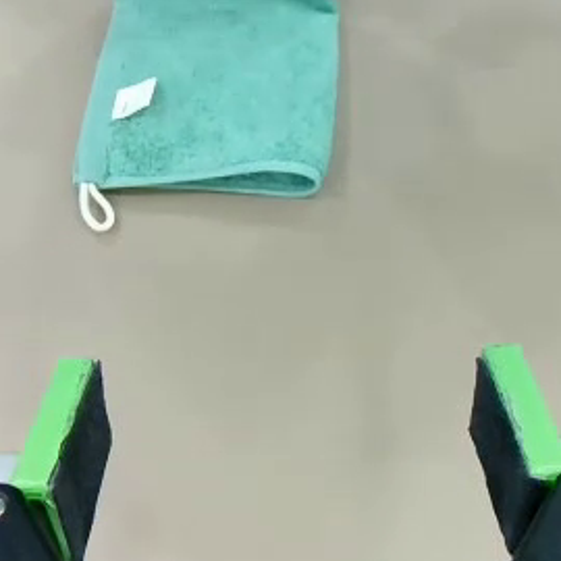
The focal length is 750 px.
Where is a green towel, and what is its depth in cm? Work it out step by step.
Pixel: (223, 15)
Endpoints: (115, 6), (335, 6)
Size in pixels = 335 - 115 = 220 px
Physical size ~ 17.1 cm
Depth = focal length * physical size / size in pixels = 750 * 17.1 / 220 = 58.3 cm
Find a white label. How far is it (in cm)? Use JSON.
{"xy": [131, 98], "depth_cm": 52.1}
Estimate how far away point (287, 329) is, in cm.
42.6
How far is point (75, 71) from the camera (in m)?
0.543
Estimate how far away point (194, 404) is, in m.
0.401
